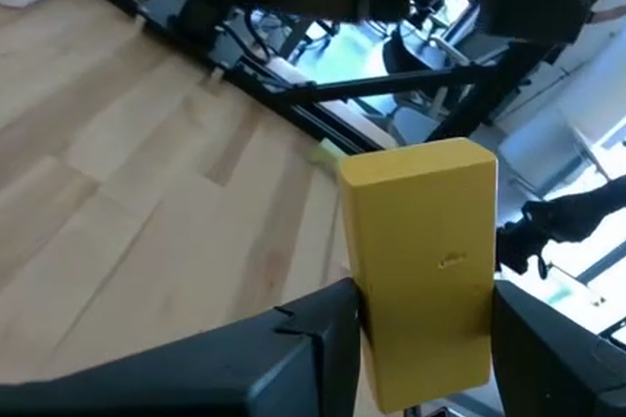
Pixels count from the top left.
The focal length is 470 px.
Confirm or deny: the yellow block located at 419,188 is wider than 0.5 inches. yes
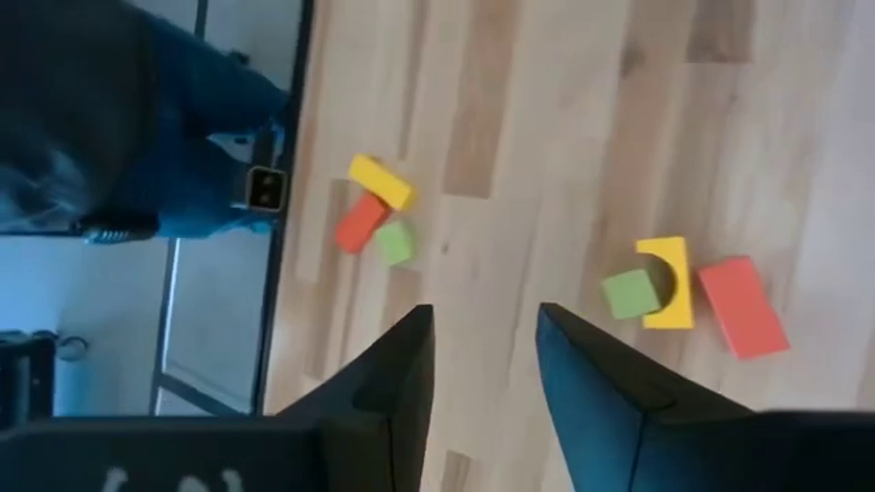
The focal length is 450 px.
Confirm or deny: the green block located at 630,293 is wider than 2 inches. no
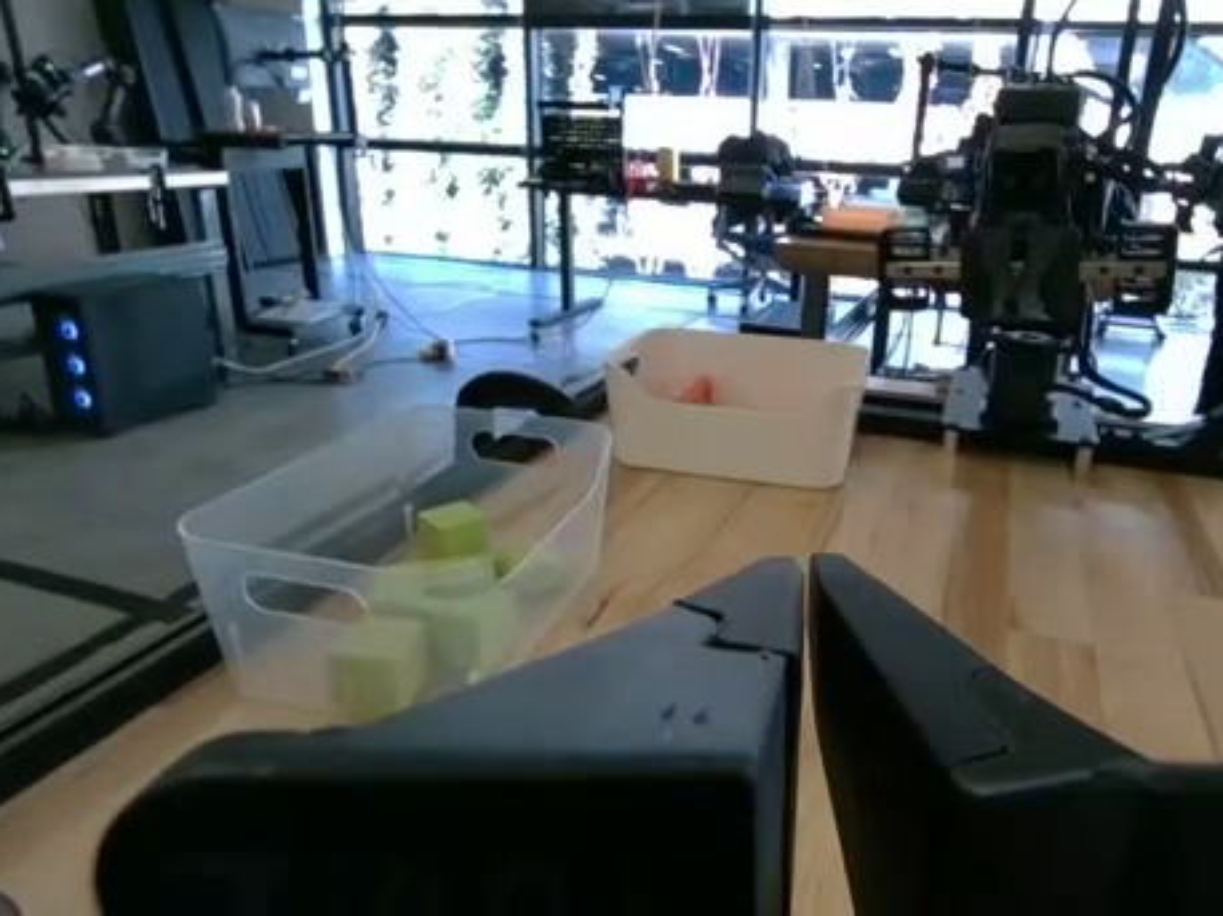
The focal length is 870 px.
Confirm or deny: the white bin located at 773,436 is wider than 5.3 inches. yes
